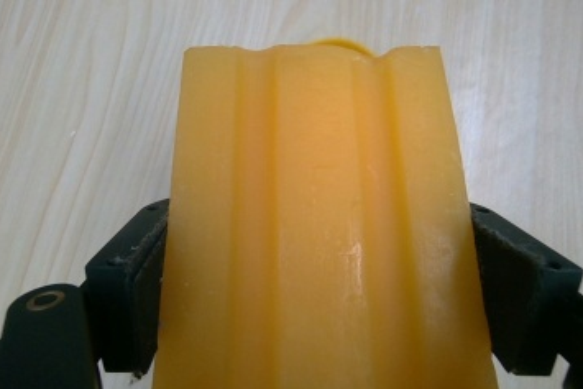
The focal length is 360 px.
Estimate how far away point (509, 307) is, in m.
0.07
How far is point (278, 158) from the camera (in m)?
0.08
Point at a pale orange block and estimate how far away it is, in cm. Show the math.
Pixel: (322, 291)
Edge pixels: (169, 219), (468, 219)
Size in pixels = 468 - 169 = 299 px
Physical size ~ 6.6 cm
Distance = focal length * physical size / size in pixels = 360 * 6.6 / 299 = 7.9 cm
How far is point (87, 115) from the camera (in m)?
0.22
